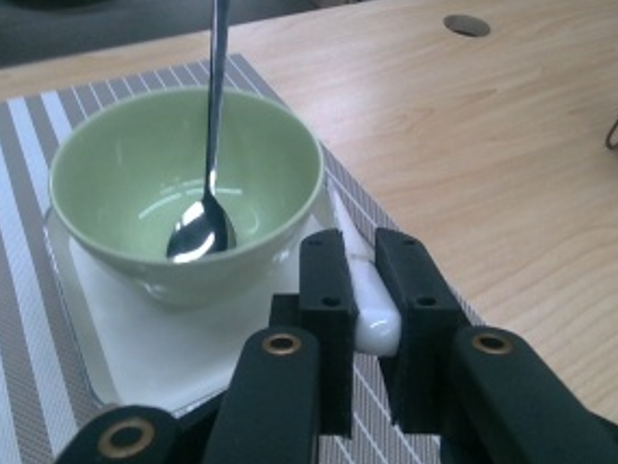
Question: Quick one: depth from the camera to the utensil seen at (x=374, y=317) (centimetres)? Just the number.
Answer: 8.3

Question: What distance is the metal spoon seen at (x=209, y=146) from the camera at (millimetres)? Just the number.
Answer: 250

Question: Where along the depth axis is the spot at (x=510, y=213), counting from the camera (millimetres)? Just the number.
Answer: 308

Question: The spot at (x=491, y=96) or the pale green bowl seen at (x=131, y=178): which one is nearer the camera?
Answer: pale green bowl seen at (x=131, y=178)

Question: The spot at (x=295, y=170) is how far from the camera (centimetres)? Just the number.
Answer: 24.4

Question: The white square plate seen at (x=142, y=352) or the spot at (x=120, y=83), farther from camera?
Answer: spot at (x=120, y=83)

